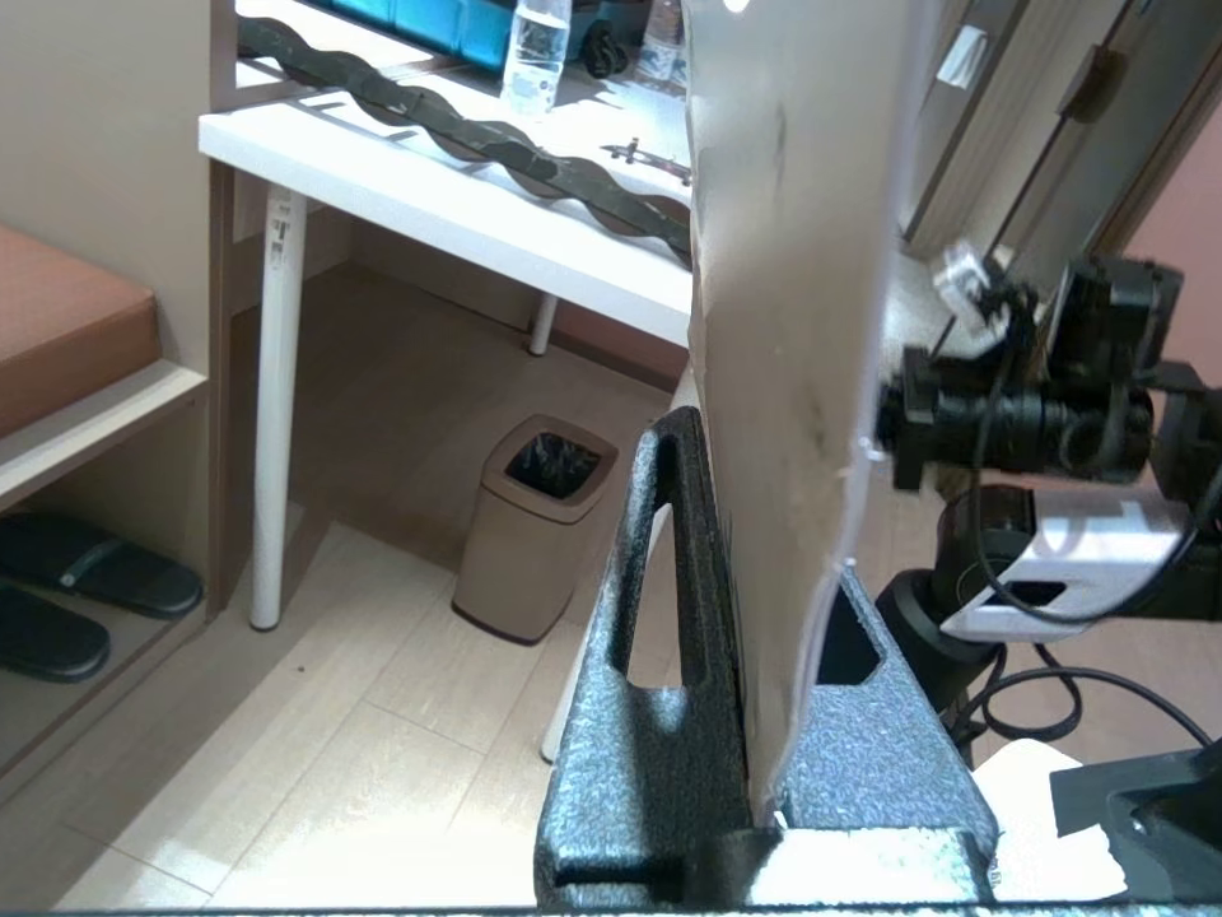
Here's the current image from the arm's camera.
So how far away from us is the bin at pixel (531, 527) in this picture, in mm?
About 1178 millimeters from the camera.
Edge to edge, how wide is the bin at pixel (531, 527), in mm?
About 167 millimeters, judging by the image.
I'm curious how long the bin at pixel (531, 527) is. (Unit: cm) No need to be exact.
It comes to about 35 centimeters.
